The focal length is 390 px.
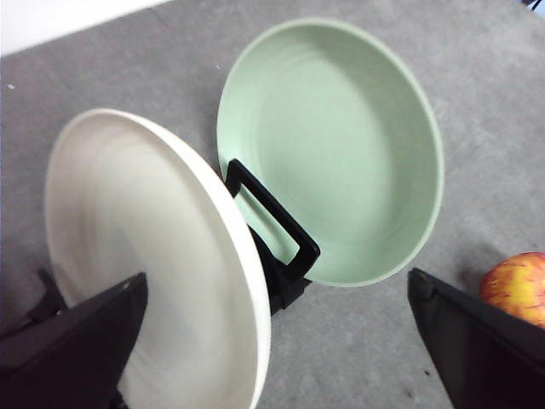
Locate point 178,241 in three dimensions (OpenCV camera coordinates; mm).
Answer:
(-58, 21, 221)

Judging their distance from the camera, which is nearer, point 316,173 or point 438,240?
point 316,173

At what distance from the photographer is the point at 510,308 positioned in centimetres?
32.3

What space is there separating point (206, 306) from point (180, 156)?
86mm

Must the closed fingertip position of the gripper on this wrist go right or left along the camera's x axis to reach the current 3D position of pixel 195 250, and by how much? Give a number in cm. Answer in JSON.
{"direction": "left", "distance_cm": 4.6}

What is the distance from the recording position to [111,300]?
107 mm

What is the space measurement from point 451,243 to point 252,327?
0.29 metres

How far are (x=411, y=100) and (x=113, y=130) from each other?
7.02 inches

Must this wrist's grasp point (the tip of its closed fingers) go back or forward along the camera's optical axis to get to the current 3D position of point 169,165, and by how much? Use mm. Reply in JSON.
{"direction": "forward", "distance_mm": 78}

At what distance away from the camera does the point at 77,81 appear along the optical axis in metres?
0.44

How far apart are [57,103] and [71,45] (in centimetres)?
9.4

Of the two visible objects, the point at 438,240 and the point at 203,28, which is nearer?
the point at 438,240

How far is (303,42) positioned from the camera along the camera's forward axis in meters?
0.28

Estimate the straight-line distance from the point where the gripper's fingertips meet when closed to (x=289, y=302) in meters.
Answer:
0.22

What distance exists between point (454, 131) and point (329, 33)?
0.30 meters

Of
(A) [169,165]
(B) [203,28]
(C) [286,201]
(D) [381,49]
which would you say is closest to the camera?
(A) [169,165]

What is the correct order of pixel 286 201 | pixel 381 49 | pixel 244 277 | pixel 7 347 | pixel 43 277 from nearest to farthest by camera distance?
pixel 7 347, pixel 244 277, pixel 381 49, pixel 43 277, pixel 286 201

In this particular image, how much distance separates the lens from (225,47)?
50.0 cm

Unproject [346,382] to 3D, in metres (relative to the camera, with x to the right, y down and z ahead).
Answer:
(0.055, 0.145, 0.319)

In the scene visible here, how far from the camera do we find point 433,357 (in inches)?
4.66

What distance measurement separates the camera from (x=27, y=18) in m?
0.43

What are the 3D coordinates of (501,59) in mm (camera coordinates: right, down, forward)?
(331, -218, 579)

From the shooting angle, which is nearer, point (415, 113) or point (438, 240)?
point (415, 113)

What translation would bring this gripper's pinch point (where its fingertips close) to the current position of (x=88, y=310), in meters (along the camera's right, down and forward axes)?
(-0.049, 0.000, -0.032)

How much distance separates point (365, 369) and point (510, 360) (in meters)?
0.26

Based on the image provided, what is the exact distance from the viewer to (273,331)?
33.2cm

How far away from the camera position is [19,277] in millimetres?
321
